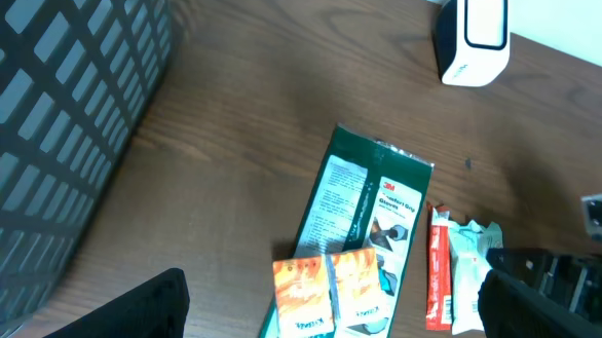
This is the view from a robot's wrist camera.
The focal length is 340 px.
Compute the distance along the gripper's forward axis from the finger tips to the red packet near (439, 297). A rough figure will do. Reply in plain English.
Close to 22 cm.

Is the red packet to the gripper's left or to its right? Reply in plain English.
Right, judging by the image.

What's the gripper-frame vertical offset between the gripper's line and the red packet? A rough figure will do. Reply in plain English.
Should be 24 cm down.

